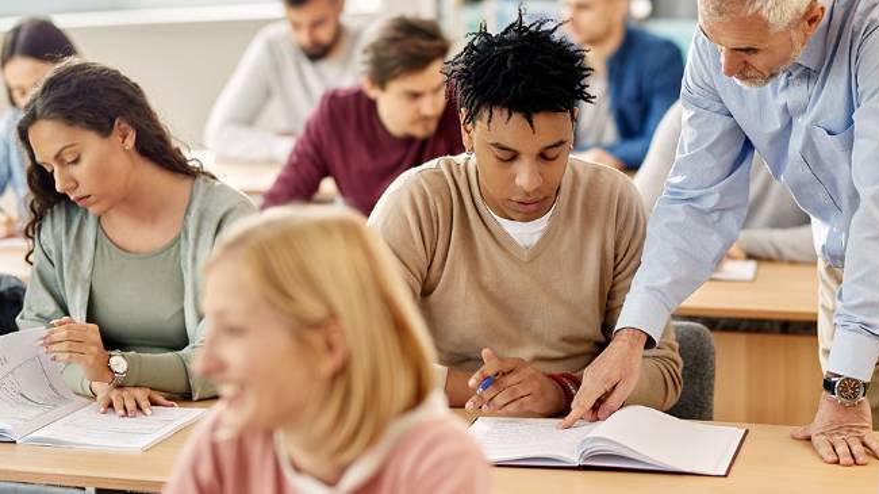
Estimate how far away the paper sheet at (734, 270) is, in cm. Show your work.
Edge pixels: (711, 275), (756, 275)
Real size ≈ 11.2 cm
Size in the image = 756 − 711 = 45 px
Focal length ≈ 1410 px
Depth = focal length × real size ÷ size in the image = 1410 × 11.2 ÷ 45 = 350.9 cm
